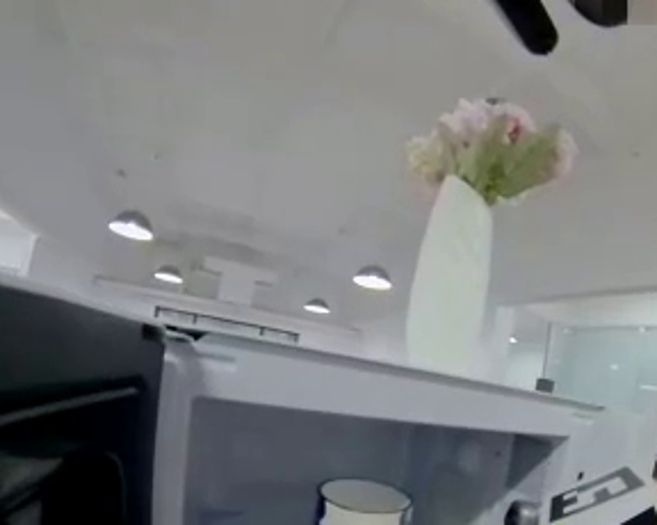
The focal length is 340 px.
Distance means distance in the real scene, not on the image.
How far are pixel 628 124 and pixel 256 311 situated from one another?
6.710m

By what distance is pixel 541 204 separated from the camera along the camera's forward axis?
11.548ft

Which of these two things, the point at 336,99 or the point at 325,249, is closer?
the point at 336,99

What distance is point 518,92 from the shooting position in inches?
110.19

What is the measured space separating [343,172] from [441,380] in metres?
4.621

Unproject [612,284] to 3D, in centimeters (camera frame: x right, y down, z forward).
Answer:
(244.0, 1.6, 245.2)

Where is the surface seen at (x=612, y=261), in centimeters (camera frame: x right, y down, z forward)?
(247.4, -19.0, 252.7)

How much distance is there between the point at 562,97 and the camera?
2.634m

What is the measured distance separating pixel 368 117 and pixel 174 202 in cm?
358.8

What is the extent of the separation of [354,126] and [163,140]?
7.881 ft

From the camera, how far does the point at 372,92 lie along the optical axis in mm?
3363

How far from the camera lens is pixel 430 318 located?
0.300 m

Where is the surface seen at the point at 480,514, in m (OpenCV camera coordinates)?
(0.149, 0.247, 0.258)

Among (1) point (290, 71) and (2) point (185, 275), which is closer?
(1) point (290, 71)

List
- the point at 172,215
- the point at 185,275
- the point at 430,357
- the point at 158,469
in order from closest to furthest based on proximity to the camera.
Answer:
the point at 158,469 < the point at 430,357 < the point at 172,215 < the point at 185,275

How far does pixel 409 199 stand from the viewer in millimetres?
4820

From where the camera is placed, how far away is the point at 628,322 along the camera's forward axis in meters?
3.548

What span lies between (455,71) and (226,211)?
4.150 m

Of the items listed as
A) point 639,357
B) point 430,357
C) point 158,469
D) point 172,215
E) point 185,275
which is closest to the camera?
point 158,469

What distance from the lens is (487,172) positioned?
1.068 feet

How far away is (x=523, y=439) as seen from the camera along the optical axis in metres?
0.252

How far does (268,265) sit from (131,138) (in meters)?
3.527

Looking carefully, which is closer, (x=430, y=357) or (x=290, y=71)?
(x=430, y=357)
